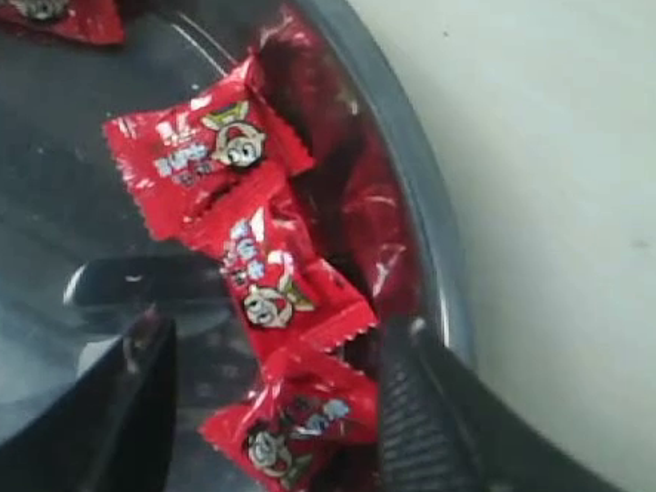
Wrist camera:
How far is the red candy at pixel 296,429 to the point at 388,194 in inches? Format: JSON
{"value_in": 2.0}
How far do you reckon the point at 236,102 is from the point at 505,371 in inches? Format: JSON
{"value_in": 3.6}
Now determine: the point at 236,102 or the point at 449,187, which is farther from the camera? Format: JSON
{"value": "point at 449,187"}
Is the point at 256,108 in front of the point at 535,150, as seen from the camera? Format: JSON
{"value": true}
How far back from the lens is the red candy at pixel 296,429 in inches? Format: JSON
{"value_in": 6.0}
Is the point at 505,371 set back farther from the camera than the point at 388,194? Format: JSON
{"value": true}
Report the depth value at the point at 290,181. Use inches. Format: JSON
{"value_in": 6.3}
